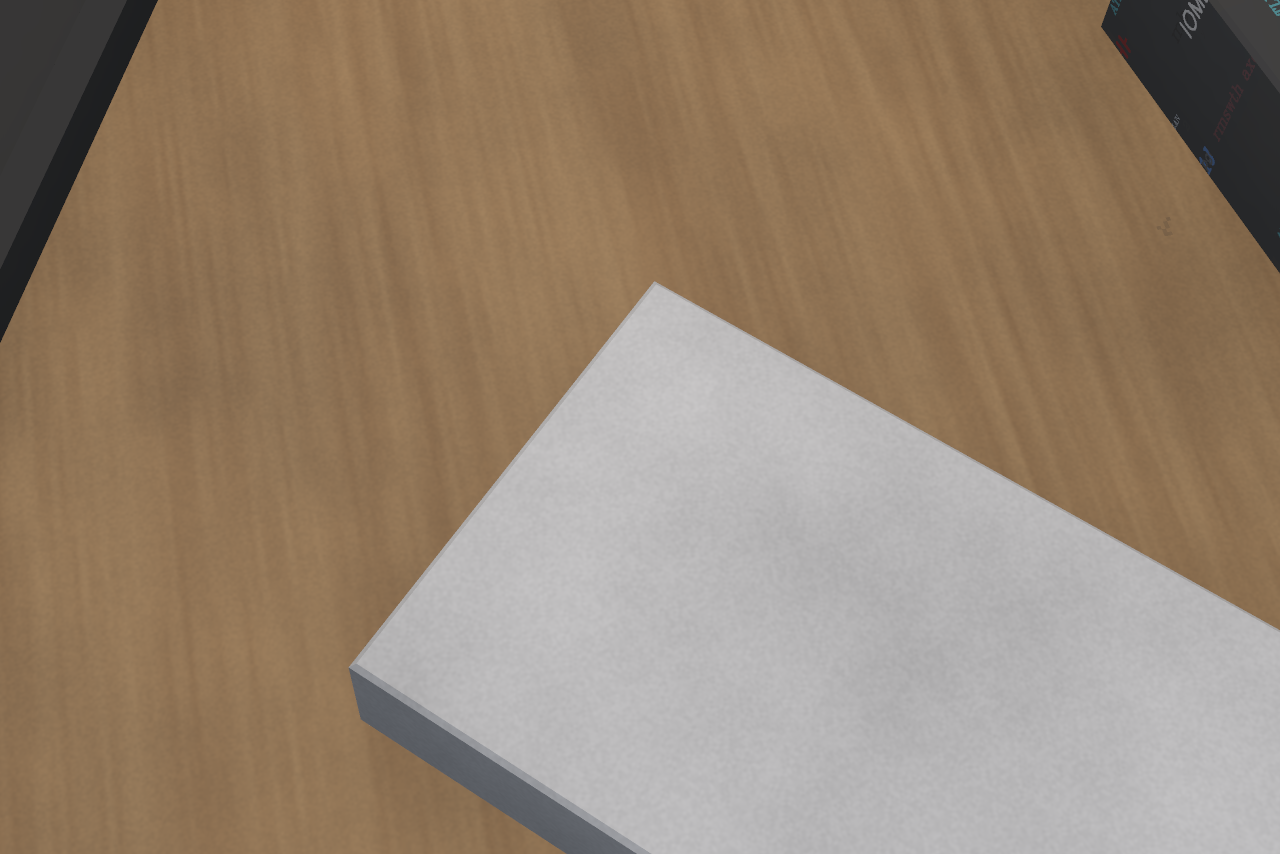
Q1. Range to the spot at pixel (840,91), in inches? Answer in JSON.
A1. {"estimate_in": 13.2}

Q2. In terms of distance from the camera, by what margin does the spot at pixel (36,106) exceed the spot at pixel (1045,817), in inches? Answer in JSON.
A2. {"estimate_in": 2.5}

Q3. The spot at pixel (970,301) or the spot at pixel (466,533): which one is nearer the camera? Answer in JSON.
A3. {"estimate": "spot at pixel (466,533)"}

Q4. What's the z-distance of the spot at pixel (449,785) from the camera, in inches? Answer in JSON.
A4. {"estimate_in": 10.6}

Q5. Depth to the spot at pixel (691,828), please. I need it in inches. Answer in JSON.
A5. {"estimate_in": 9.7}

